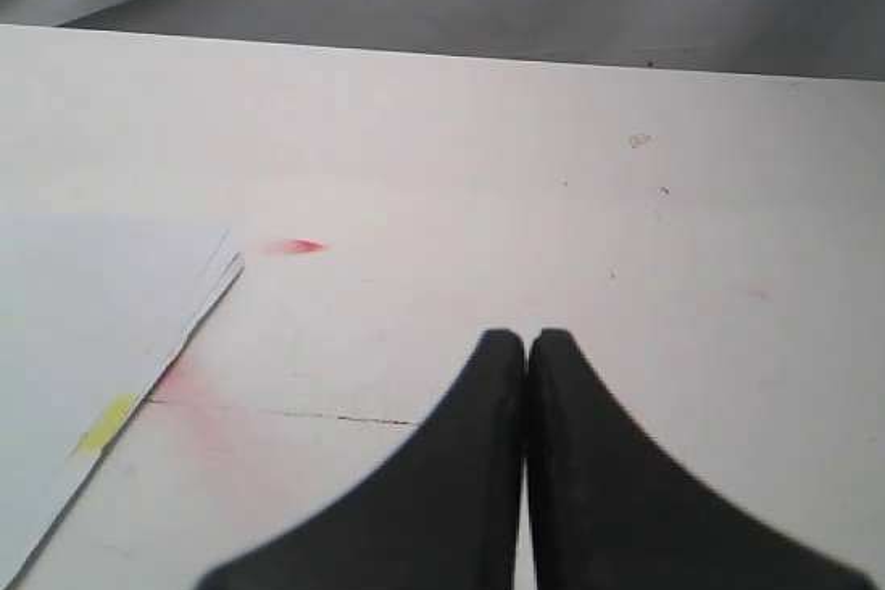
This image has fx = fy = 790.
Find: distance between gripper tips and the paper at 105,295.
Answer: 13in
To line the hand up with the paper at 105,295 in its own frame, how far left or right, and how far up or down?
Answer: left: 8in, down: 4in
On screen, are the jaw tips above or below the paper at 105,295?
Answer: below
